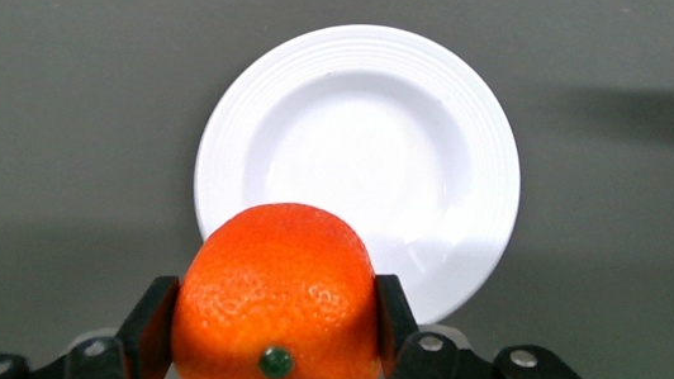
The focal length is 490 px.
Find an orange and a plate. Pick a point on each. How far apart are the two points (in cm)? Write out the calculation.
Orange: at (275, 337), depth ≈ 12.7 cm
Plate: at (362, 122), depth ≈ 34.3 cm
Difference in the image plane ≈ 7.6 cm
Depth difference = 34.3 - 12.7 = 21.6 cm
Straight-line distance = √(difference in the image plane² + depth difference²) = √(7.6² + 21.6²) = 22.9 cm
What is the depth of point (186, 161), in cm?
35.9
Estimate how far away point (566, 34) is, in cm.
34.5
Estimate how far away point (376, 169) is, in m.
0.348
